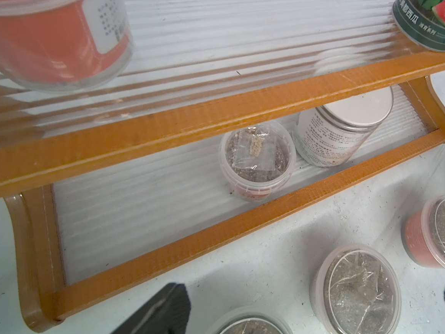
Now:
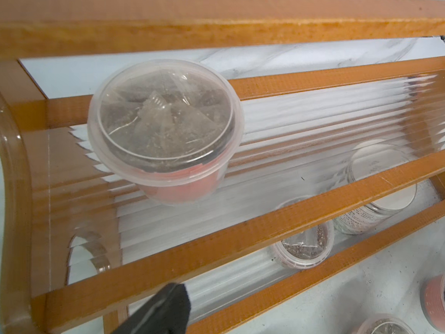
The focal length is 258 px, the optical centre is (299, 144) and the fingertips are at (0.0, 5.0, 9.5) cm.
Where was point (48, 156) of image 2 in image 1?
out of view
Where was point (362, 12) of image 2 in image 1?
out of view
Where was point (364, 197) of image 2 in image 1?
[317, 95]
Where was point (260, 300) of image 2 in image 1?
[214, 234]
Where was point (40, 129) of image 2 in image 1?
out of view
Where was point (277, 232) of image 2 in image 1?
[194, 127]
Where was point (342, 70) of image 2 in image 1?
out of view
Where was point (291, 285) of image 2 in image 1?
[251, 219]
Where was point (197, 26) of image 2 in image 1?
out of view
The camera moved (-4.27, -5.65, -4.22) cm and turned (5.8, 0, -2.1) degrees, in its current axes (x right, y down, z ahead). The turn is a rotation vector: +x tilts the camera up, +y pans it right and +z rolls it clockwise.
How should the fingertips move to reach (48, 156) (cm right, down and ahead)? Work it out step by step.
Match in image 1: out of view, so can't triangulate
Depth ≈ 17.1 cm
Right of the camera = (x - centre x) × depth / focal length = (48 - 299) × 17.1 / 258 = -16.6 cm
Down from the camera = (y - centre y) × depth / focal length = (156 - 144) × 17.1 / 258 = 0.8 cm
From the fingertips = (right, down, depth) - fingertips = (-16.6, 0.8, 17.1) - (0.0, 5.0, 9.5) = (-16.6, -4.2, 7.6) cm
Would closing now pinch that exact spot? no
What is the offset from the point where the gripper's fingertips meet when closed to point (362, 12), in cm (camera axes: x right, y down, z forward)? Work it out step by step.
Match in image 1: out of view, so can't triangulate
Depth ≈ 10.6 cm
Right of the camera ≈ 2.6 cm
Down from the camera ≈ -5.1 cm
From the fingertips = (right, down, depth) - fingertips = (2.6, -5.1, 10.6) - (0.0, 5.0, 9.5) = (2.6, -10.1, 1.1) cm
Would closing now pinch that exact spot? no
